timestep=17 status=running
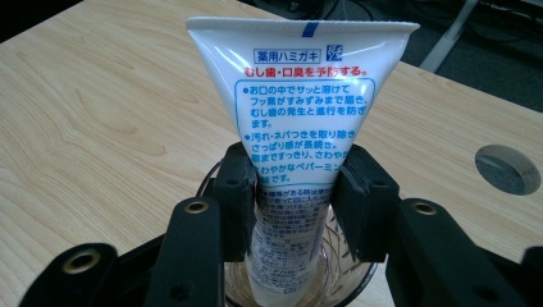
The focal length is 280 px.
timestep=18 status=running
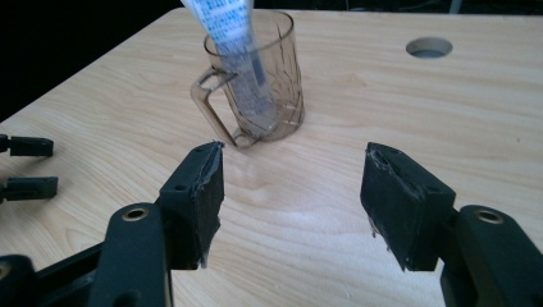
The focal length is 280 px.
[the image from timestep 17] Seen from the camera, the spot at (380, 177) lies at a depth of 8.0 cm.
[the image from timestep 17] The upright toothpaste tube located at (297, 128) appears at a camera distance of 8.3 cm.
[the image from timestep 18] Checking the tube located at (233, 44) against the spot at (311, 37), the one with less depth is the tube located at (233, 44).
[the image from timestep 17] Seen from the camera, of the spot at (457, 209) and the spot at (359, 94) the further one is the spot at (457, 209).
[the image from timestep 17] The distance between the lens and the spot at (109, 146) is 25.5 cm.
